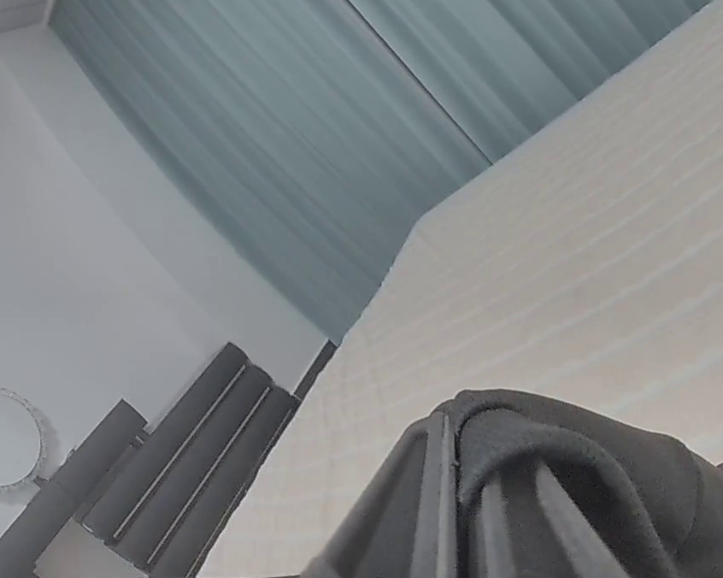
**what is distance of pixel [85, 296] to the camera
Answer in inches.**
93.7 inches

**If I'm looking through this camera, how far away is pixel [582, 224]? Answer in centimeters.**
65.2 centimeters

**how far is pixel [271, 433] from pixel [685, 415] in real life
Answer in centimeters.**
233.5 centimeters

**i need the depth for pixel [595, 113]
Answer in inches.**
38.8 inches

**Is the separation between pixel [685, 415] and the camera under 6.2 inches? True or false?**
False

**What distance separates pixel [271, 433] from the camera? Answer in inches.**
94.9 inches

